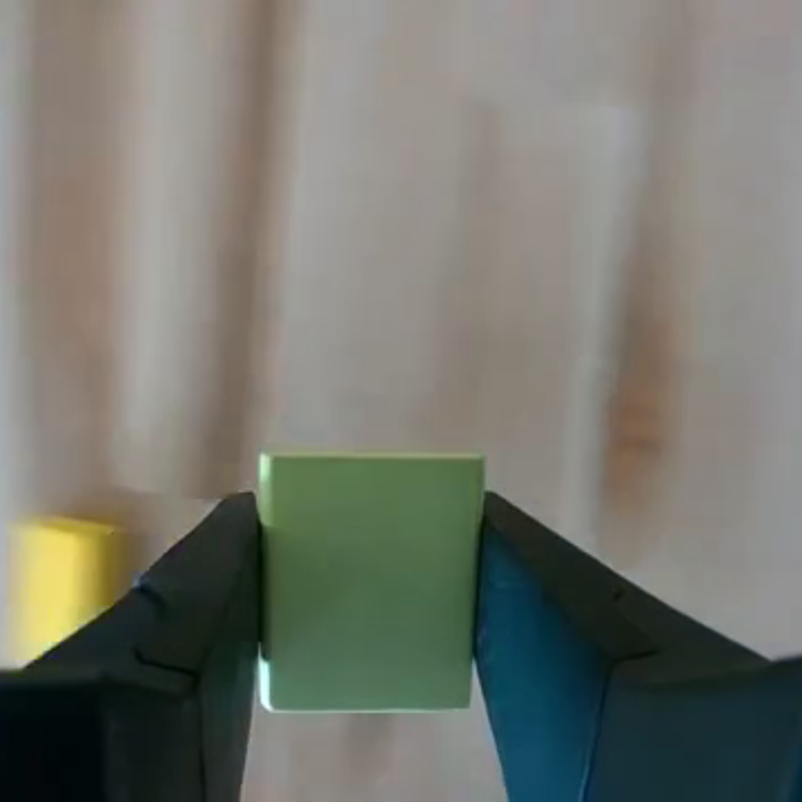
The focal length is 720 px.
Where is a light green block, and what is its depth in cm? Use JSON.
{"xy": [368, 515], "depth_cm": 9.4}
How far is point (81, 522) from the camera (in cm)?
21.4
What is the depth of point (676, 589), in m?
0.174
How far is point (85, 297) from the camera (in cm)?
21.6
